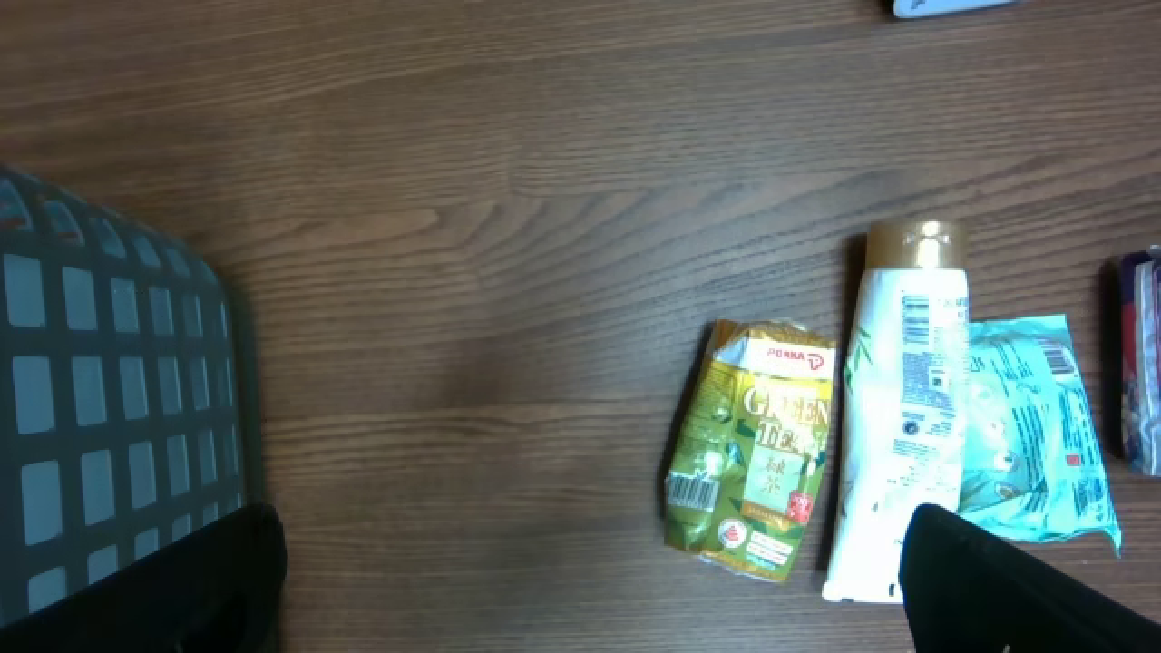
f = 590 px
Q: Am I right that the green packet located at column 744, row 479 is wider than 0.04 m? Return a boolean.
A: True
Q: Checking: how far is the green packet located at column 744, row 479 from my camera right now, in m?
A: Roughly 0.310 m from the viewpoint.
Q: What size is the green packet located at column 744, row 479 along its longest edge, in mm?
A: Roughly 128 mm at its longest.
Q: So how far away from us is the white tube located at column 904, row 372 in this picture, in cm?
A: I'd estimate 30.9 cm.
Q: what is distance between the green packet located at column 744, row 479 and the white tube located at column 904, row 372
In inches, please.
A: Estimated: 4.0 in.
